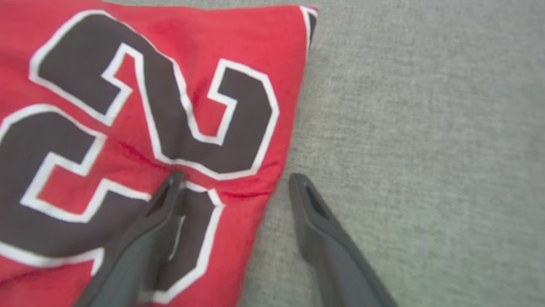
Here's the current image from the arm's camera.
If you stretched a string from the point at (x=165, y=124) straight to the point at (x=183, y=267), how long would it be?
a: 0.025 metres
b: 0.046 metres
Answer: b
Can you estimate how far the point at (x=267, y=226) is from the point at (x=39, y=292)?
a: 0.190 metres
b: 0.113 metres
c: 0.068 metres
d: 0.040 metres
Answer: c
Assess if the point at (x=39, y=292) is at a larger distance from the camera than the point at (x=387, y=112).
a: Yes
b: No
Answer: b
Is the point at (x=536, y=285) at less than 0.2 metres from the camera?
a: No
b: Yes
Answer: b
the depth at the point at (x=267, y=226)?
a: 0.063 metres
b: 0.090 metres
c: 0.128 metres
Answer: b
